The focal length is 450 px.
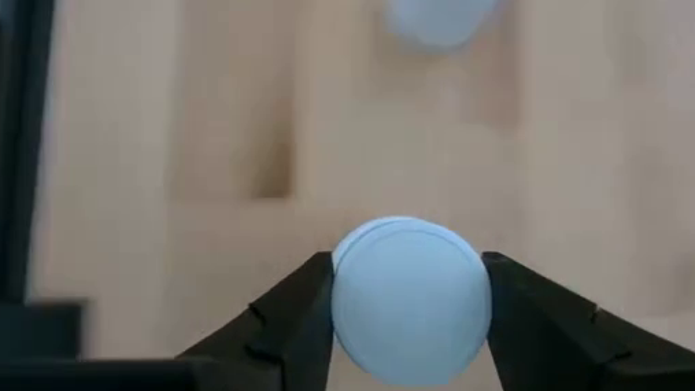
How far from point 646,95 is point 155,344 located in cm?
22.8

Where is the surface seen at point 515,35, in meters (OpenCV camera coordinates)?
(0.073, -0.070, 0.190)

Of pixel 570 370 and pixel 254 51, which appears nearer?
pixel 570 370

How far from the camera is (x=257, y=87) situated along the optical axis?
0.180 meters

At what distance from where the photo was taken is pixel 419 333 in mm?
90

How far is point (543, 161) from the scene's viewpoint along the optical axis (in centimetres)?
18.3

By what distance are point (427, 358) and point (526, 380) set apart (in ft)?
0.064

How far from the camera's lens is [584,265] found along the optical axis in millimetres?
178

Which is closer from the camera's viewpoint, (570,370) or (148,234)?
(570,370)

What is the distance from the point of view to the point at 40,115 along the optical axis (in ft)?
0.566

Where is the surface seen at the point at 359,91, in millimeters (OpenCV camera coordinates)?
(5, -43, 182)

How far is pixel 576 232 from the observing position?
0.591ft

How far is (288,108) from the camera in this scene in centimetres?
17.9

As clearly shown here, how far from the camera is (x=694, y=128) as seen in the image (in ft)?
0.624

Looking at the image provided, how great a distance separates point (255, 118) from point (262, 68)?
0.069ft

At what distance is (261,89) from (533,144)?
116 millimetres

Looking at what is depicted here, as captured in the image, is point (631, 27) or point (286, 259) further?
point (631, 27)

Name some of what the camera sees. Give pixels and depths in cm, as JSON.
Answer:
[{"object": "cap", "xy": [335, 305], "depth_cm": 9.1}]
